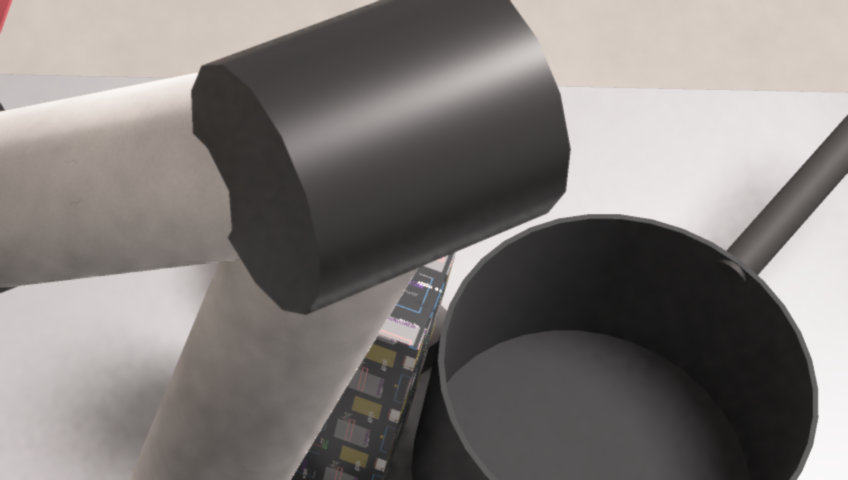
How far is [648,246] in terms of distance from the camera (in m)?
1.30

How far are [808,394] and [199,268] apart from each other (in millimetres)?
354

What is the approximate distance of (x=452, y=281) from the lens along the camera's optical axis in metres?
1.38

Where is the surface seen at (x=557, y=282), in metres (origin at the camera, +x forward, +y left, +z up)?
(1.322, -0.074, -0.024)

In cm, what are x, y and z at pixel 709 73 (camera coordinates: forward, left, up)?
(246.3, -29.5, 17.2)

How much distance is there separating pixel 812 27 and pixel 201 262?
1.82 meters

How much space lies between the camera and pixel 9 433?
4.206ft

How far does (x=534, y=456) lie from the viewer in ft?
4.32

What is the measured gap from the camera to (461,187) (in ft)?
2.30

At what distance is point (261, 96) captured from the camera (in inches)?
26.83

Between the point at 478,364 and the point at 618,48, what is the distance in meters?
1.16

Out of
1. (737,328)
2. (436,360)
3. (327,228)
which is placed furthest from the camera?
(737,328)

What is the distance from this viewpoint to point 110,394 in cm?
130.4

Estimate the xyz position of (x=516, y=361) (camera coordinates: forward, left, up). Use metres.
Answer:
(1.350, -0.052, -0.069)

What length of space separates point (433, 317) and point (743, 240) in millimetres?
196

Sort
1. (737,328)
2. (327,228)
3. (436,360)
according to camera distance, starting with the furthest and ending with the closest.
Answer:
(737,328) > (436,360) > (327,228)

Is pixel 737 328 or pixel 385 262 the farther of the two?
pixel 737 328

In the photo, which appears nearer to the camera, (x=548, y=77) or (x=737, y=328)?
(x=548, y=77)

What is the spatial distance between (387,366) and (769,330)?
23.1 cm

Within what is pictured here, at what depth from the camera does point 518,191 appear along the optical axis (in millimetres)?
715

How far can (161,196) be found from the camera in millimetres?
751

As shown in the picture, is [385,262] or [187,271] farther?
[187,271]

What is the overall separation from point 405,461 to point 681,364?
173mm
